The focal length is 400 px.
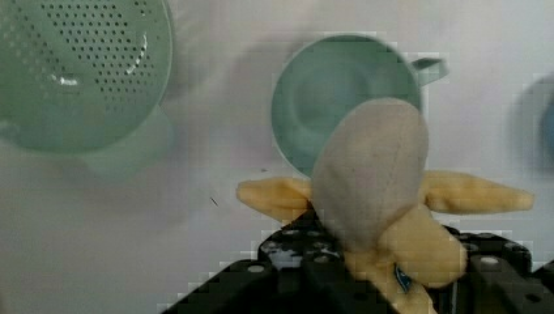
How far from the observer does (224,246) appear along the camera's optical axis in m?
0.387

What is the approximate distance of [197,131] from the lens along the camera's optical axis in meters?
0.416

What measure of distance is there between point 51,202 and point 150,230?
0.336 feet

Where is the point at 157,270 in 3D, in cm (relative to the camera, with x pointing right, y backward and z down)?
(-11.8, -38.5, 11.1)

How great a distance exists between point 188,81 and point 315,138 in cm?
14.4

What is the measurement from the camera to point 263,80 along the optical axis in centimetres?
41.4

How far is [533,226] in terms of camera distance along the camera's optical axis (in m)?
0.389

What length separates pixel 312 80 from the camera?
15.38 inches

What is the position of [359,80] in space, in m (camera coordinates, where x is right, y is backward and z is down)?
(0.075, -0.386, -0.069)

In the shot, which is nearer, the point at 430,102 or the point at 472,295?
the point at 472,295

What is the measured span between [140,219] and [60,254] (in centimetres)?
8.0

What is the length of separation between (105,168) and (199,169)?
9.4cm

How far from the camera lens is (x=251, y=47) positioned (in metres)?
0.411

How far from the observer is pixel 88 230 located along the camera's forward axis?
393mm

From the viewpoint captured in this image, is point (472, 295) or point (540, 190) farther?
point (540, 190)

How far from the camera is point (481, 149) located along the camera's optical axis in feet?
1.311

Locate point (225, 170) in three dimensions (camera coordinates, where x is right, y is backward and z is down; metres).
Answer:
(-0.057, -0.408, 0.018)

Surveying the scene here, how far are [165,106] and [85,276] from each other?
0.591 feet

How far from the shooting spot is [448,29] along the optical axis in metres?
0.406

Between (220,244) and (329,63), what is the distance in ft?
0.665
